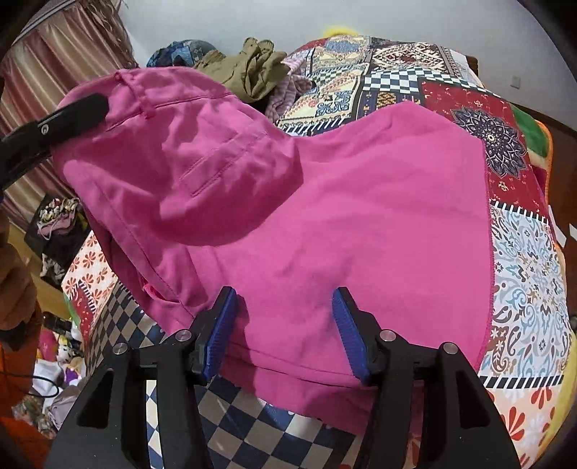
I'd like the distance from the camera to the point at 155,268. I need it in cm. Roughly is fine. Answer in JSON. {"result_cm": 10}
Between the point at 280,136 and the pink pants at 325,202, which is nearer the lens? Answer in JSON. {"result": "pink pants at 325,202"}
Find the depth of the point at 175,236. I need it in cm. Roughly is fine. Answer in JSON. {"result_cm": 12}
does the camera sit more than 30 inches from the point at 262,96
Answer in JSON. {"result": false}
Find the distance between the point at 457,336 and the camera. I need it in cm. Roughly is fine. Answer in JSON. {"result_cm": 8}
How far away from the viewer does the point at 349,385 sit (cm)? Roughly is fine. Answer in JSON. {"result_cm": 8}
